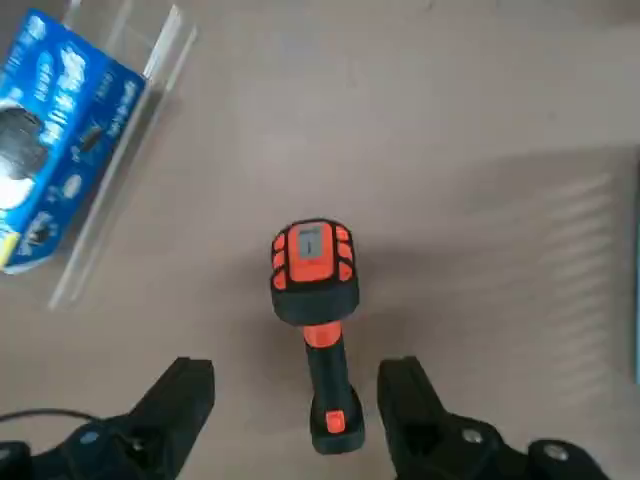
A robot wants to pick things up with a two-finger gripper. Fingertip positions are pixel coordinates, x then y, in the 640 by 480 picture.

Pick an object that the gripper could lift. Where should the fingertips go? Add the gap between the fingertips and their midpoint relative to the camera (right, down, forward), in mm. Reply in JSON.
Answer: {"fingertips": [[293, 342], [357, 339]], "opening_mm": 55, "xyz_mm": [2, 83, 331]}

